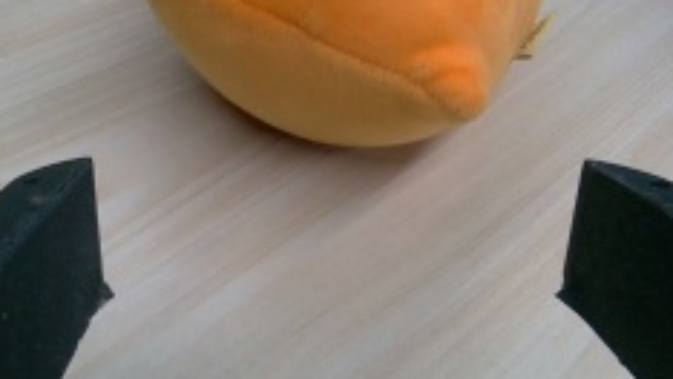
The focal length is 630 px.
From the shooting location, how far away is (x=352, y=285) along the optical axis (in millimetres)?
194

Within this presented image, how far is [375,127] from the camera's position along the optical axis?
0.18 metres

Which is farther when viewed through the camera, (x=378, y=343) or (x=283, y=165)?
(x=283, y=165)

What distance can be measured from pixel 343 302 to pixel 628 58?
18.9 centimetres

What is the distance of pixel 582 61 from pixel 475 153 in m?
0.09

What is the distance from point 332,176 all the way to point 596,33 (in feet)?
0.54

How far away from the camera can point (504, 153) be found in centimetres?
24.0

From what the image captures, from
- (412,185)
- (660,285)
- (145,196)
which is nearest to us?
(660,285)

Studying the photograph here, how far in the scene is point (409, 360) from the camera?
0.596ft

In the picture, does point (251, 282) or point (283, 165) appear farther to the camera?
point (283, 165)

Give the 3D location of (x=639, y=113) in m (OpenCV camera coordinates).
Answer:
(0.124, -0.032, 0.268)

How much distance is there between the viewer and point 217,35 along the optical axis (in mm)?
172

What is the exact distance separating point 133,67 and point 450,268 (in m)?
0.14

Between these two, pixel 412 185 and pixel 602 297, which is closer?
pixel 602 297

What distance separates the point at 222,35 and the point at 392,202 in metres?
0.08

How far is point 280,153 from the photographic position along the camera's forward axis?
22.1 cm

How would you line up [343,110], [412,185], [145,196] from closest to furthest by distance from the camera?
1. [343,110]
2. [145,196]
3. [412,185]

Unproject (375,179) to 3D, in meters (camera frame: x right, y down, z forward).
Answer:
(0.013, -0.004, 0.221)

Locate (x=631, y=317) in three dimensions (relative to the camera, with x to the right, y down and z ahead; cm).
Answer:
(4.0, 1.7, 9.1)

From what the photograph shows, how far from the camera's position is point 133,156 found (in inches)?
8.25

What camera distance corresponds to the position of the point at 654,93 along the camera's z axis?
27.8 cm

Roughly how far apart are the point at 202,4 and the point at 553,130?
0.15 metres

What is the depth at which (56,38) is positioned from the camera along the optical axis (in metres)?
0.24
